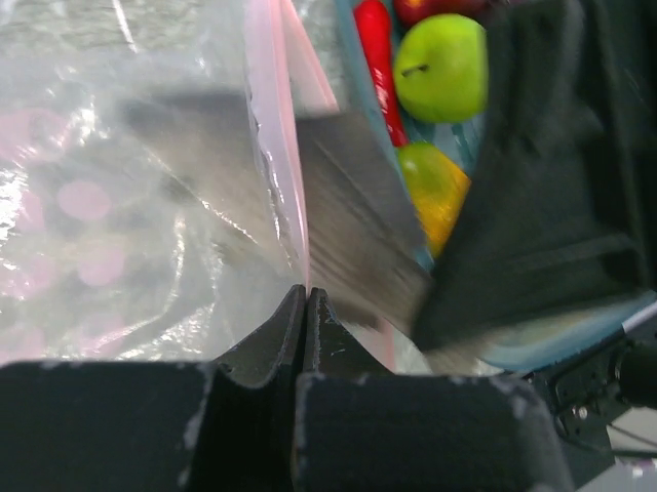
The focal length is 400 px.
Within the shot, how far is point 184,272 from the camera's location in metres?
0.294

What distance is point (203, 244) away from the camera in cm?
29.9

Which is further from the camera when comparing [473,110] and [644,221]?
[473,110]

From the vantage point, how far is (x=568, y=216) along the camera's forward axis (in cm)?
13.1

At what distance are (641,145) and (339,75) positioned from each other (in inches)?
10.59

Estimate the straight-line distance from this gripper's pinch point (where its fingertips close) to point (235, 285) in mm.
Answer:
169

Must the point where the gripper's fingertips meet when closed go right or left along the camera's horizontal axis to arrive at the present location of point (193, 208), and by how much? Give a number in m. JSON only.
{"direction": "left", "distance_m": 0.093}

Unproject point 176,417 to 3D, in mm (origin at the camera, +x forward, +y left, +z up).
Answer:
(31, 12, -13)

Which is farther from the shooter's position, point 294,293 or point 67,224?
point 67,224

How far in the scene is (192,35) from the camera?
30.5cm

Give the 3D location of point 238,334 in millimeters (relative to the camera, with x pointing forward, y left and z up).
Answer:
(304, 67, -65)

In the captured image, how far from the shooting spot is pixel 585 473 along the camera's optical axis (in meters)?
0.394

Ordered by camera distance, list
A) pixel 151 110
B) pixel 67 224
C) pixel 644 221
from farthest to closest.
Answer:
pixel 151 110
pixel 67 224
pixel 644 221

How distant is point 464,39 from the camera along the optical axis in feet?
0.906

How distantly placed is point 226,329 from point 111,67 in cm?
20.8

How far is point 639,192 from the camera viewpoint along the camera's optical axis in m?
0.118

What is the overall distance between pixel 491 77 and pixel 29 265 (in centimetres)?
29.2

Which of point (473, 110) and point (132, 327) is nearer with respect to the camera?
point (132, 327)

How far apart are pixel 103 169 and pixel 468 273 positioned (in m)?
0.258

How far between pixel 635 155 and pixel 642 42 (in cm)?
3.0

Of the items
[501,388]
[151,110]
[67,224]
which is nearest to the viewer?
[501,388]

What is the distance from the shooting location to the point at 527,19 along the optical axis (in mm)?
117

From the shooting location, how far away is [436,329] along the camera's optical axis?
0.150m

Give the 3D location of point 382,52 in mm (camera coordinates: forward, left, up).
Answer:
(319, -44, 157)

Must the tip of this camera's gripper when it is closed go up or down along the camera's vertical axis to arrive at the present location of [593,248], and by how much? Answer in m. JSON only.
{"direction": "up", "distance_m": 0.018}

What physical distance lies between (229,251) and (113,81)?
0.483 ft

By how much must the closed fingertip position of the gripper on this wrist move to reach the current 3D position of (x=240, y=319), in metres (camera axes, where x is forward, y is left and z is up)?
(0.156, 0.060, -0.036)
